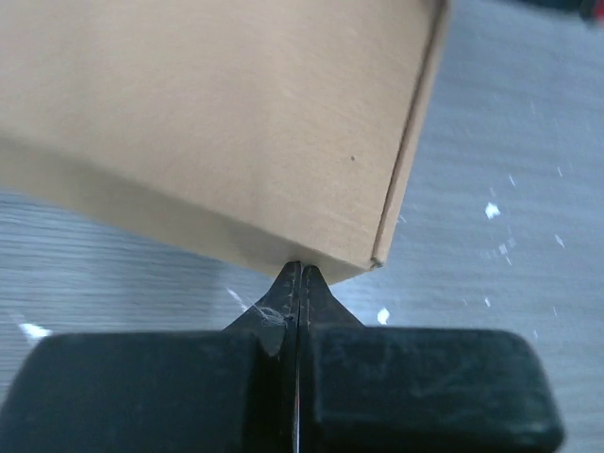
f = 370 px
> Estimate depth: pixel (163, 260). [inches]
About 7.7 in from the camera.
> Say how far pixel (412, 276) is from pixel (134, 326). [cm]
I get 16.6 cm.
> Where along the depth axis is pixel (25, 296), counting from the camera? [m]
The camera is 0.178 m from pixel (25, 296).
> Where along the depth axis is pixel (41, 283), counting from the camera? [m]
0.180 m.
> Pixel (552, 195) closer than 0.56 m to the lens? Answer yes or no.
yes
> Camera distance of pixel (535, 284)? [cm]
That's 26.4 cm.
